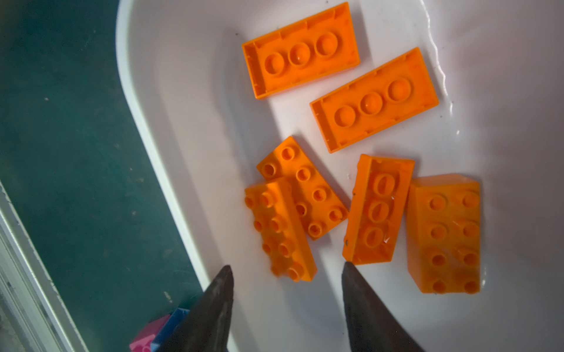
A graduated filter darkens the photo progressively toward its bottom edge. Which of the orange brick located at (443, 203) or the orange lego located at (392, 93) gets darkened more?
Answer:
the orange brick
From the point of view of a person staring straight into this camera, is the white container located at (490, 135) toward their left or right?
Answer:
left
